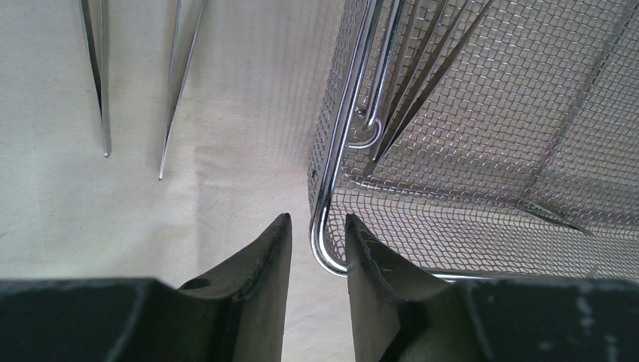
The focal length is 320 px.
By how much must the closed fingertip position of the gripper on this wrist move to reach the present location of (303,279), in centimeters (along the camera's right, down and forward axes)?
(-1.2, 5.6, 9.8)

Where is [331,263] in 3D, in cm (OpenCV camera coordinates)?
(0.4, 3.5, 14.0)

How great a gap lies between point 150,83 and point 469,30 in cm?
17.4

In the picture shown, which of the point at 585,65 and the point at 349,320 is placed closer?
the point at 585,65

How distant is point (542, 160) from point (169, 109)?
0.251m

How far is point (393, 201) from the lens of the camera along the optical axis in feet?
0.737

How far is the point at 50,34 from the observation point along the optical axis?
0.499 feet

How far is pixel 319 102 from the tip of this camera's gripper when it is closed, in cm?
7.4

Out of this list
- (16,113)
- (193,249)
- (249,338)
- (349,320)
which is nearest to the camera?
(249,338)

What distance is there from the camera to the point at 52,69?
0.520 ft

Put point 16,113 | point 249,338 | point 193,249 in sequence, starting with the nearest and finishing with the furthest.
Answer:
point 249,338 → point 16,113 → point 193,249

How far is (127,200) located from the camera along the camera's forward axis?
19.6 centimetres

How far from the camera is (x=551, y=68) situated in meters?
0.201

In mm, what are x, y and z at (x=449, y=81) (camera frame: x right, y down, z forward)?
(77, -61, 194)

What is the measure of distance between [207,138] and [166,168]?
1.24 inches

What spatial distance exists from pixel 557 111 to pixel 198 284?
0.804 ft

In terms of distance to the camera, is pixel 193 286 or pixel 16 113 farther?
pixel 16 113

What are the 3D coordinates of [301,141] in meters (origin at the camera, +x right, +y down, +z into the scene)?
(-0.012, -0.025, 0.196)

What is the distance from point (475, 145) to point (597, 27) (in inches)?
3.79

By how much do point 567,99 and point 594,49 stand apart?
0.104 ft

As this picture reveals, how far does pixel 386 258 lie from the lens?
0.303ft

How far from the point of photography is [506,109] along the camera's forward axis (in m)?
0.209

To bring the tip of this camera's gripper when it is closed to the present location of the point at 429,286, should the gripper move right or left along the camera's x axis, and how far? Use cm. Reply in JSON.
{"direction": "right", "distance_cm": 2.4}

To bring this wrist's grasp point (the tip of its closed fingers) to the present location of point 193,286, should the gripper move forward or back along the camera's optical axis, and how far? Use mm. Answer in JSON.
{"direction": "back", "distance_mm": 79}

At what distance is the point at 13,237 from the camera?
194 mm

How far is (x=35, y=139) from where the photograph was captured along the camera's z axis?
6.76 inches

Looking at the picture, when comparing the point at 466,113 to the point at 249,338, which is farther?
the point at 466,113
